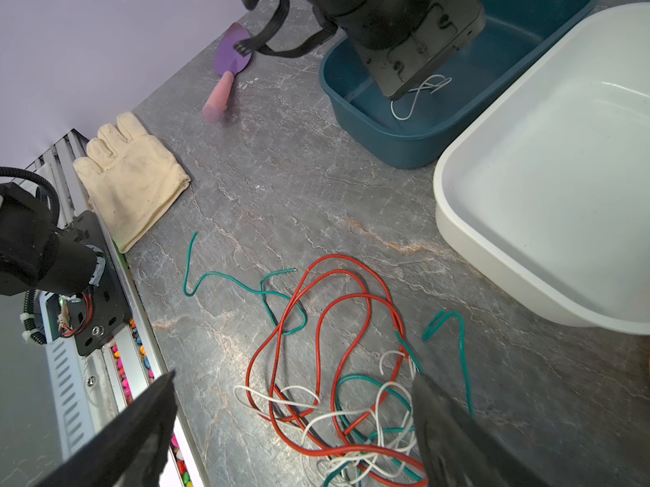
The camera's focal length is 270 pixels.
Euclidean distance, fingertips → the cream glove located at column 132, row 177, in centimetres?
41.8 cm
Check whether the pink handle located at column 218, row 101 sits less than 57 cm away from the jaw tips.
yes
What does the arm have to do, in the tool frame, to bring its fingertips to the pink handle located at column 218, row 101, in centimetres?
10.0 cm to the left, then 7.1 cm up, then 36.7 cm forward
